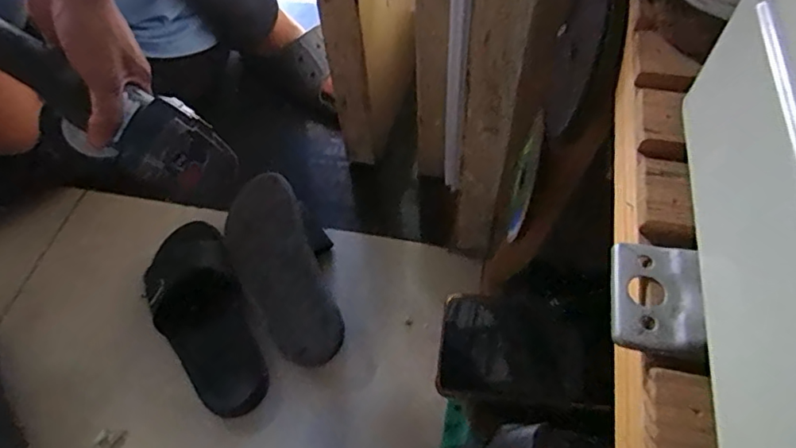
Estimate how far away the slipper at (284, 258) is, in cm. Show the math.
Edge pixels: (247, 181), (318, 366)
Actual size across the line of sight ~ 25.7 cm
Apparent size = sqrt((318 - 247)**2 + (366 - 181)**2) = 198 px
Focal length ~ 540 px
Distance from the camera = focal length * actual size / apparent size = 540 * 25.7 / 198 = 70.1 cm
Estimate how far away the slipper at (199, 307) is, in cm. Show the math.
Edge pixels: (175, 229), (239, 416)
Actual size across the line of sight ~ 24.8 cm
Apparent size = sqrt((239 - 175)**2 + (416 - 229)**2) = 198 px
Distance from the camera = focal length * actual size / apparent size = 540 * 24.8 / 198 = 67.6 cm
